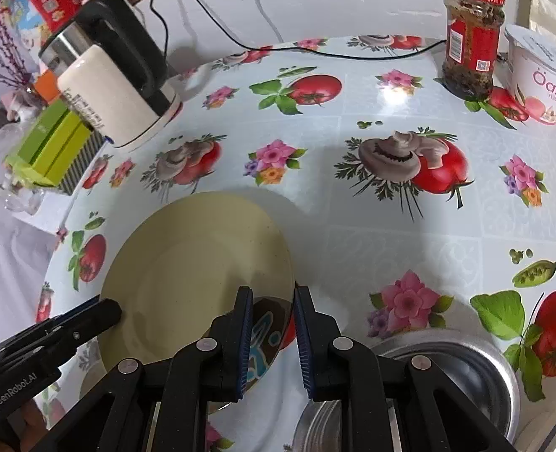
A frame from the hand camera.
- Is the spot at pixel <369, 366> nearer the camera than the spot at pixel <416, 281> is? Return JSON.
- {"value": true}
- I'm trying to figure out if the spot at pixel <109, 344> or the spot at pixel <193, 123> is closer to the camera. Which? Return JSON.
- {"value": "spot at pixel <109, 344>"}
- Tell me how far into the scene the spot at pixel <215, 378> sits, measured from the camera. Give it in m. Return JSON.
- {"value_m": 0.066}
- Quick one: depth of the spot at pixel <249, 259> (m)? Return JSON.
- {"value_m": 0.147}
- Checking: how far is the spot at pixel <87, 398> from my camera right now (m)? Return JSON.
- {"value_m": 0.045}
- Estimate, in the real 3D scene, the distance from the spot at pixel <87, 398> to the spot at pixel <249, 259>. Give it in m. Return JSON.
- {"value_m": 0.112}
